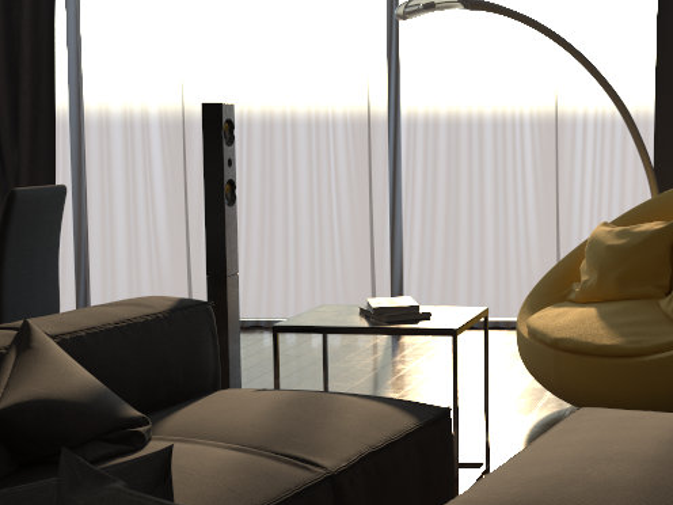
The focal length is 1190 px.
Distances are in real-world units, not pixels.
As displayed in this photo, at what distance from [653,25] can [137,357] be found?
13.8ft

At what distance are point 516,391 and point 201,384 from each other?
6.55ft

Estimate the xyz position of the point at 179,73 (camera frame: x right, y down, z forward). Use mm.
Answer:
(-891, -1046, 7306)

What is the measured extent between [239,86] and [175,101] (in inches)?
15.0

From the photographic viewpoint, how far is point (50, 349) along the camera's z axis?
3077 millimetres

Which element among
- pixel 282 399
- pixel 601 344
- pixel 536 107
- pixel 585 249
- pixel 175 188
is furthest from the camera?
pixel 175 188

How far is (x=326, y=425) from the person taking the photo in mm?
3157

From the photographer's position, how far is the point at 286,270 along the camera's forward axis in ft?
24.0

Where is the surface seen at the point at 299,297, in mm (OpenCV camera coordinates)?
(-208, 266, 7250)

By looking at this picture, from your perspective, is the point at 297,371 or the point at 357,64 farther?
the point at 357,64

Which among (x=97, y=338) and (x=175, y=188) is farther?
(x=175, y=188)

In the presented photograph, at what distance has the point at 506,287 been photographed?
6951 mm

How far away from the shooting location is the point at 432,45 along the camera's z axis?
22.7 ft

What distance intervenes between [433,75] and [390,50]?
0.31 meters

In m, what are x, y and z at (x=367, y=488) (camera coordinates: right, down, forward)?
(0.08, 0.57, 2.98)

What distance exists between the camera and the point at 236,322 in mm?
4258

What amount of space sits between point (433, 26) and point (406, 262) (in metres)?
1.39

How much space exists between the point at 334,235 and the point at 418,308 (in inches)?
130

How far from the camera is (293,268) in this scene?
23.8 feet

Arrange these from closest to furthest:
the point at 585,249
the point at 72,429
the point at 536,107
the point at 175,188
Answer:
the point at 72,429 < the point at 585,249 < the point at 536,107 < the point at 175,188

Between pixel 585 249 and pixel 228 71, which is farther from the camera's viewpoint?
pixel 228 71

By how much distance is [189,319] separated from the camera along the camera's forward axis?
3.73 m

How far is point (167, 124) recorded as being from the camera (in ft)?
24.1
